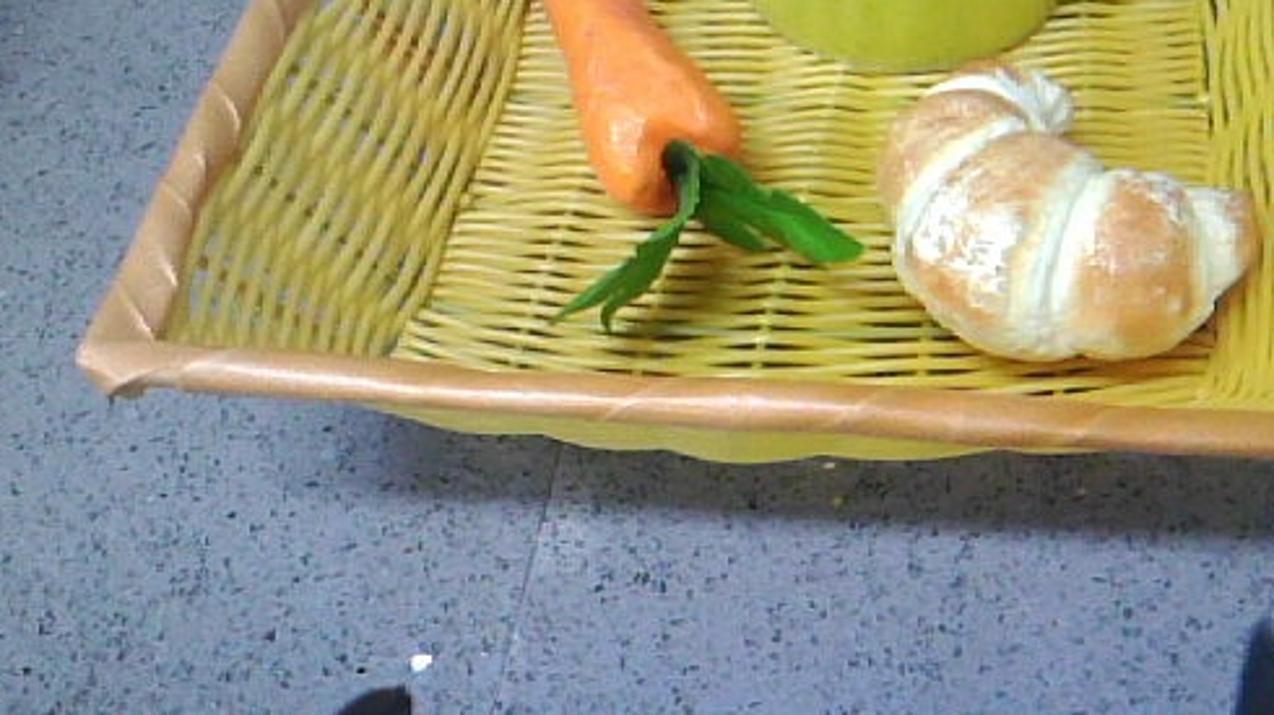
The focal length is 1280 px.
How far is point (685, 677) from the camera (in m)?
0.311
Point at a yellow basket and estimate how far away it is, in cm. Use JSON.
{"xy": [378, 217], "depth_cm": 34.1}
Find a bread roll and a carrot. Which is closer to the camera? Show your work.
Bread roll: at (1041, 256), depth ≈ 29.4 cm
Carrot: at (643, 94), depth ≈ 33.6 cm
Comparison: 29.4 < 33.6
Closer: bread roll
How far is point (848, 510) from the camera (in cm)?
33.2
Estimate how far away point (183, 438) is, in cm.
35.1
